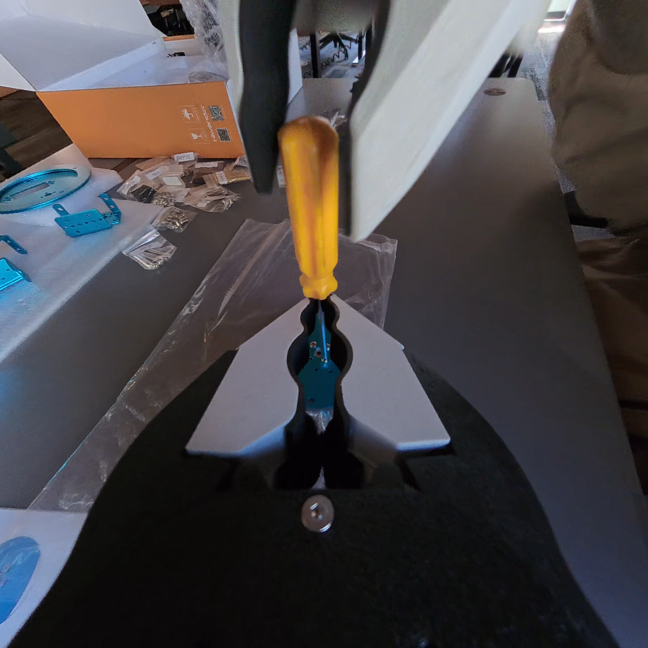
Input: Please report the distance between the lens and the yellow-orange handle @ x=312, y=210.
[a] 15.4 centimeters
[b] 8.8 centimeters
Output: [b]
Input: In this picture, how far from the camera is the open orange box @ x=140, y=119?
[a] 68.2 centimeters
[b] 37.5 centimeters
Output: [b]
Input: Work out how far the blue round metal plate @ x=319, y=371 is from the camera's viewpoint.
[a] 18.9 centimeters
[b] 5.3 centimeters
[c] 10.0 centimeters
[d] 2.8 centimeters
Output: [a]
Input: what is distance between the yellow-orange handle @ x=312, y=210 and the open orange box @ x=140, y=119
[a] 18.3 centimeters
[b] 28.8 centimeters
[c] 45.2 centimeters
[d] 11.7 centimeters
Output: [c]
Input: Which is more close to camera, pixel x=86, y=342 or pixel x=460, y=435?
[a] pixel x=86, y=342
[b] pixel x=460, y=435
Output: [b]
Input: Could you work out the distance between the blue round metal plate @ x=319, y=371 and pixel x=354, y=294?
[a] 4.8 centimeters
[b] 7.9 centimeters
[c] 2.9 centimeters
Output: [b]
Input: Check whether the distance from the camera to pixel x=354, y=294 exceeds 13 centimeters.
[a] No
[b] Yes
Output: [b]
